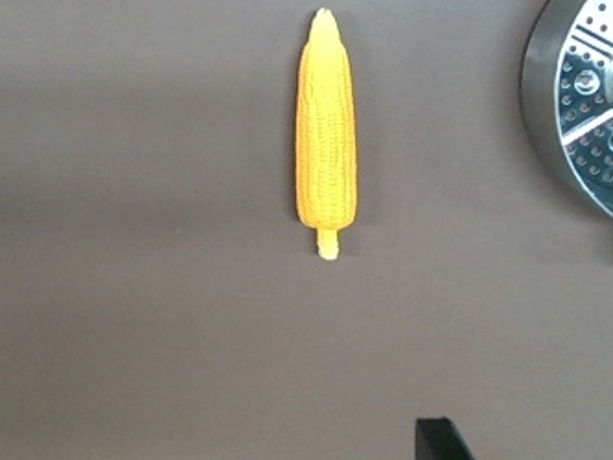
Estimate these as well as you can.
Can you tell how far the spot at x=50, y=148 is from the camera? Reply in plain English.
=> 60.7 cm or so.
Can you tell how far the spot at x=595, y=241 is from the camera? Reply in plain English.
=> 64.4 cm or so.
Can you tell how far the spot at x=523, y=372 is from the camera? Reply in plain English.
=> 68.1 cm or so.
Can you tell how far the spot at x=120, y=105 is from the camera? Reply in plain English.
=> 59.8 cm or so.
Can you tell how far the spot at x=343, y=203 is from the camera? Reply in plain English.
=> 58.5 cm or so.
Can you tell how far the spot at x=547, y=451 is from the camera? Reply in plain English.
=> 70.5 cm or so.
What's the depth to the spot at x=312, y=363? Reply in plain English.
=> The camera is 67.4 cm from the spot at x=312, y=363.
